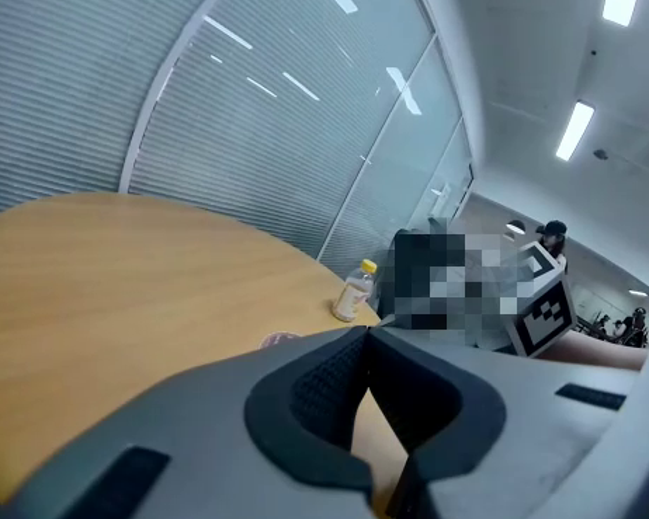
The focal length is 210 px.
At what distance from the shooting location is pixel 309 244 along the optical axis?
1.387 meters

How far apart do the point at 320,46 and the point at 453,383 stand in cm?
115.1

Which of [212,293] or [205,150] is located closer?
[212,293]

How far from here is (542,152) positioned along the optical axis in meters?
2.271

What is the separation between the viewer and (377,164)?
1348 mm

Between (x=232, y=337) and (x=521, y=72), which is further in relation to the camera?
(x=521, y=72)

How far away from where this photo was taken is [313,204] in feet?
3.984

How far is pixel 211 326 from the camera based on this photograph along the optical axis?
37.5 centimetres

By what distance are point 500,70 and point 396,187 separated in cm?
252.5

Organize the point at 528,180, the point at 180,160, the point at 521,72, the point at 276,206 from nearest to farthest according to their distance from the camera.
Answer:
the point at 180,160, the point at 276,206, the point at 521,72, the point at 528,180

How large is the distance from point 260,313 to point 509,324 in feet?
1.455

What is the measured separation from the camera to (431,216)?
103.29 inches

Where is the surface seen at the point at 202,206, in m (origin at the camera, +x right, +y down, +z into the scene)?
(-0.512, -0.203, 0.837)

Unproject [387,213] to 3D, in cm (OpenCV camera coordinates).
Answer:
(54.9, -40.1, 179.1)

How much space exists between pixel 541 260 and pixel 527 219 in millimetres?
4456

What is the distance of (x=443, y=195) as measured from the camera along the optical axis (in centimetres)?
253.2

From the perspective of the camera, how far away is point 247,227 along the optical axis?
85.2 cm

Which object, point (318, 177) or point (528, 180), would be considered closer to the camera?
point (318, 177)

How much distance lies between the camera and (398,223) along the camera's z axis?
2.047m

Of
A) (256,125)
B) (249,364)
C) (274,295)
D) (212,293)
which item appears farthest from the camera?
(256,125)

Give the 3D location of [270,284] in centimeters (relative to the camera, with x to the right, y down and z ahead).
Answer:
(-14.5, 6.7, 58.3)

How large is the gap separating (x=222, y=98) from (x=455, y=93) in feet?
6.913

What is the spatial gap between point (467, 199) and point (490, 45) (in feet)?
9.537
